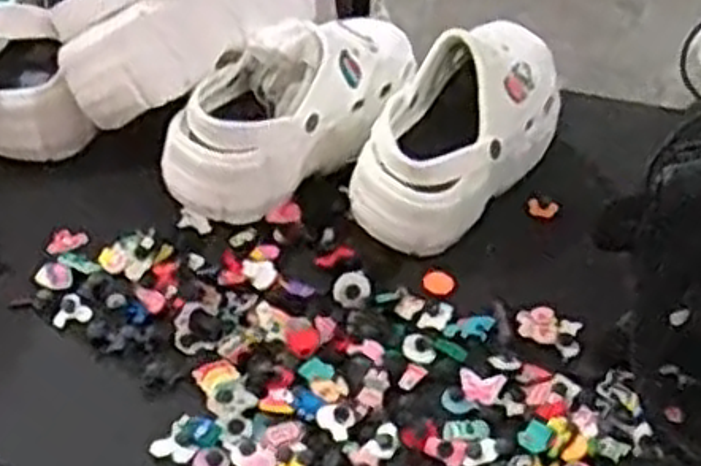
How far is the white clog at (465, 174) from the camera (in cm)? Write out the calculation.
Edges: (535, 33), (375, 240)
Real size ≈ 21.2 cm
Apparent size = √((535 - 375)² + (240 - 33)²) = 262 px
Focal length ≈ 1030 px
Depth = focal length × real size / apparent size = 1030 × 21.2 / 262 = 83.3 cm
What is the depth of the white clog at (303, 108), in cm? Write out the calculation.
Edges: (164, 186), (405, 33)
Real size ≈ 23.0 cm
Apparent size = √((405 - 164)² + (186 - 33)²) = 285 px
Depth = focal length × real size / apparent size = 1030 × 23.0 / 285 = 83.1 cm
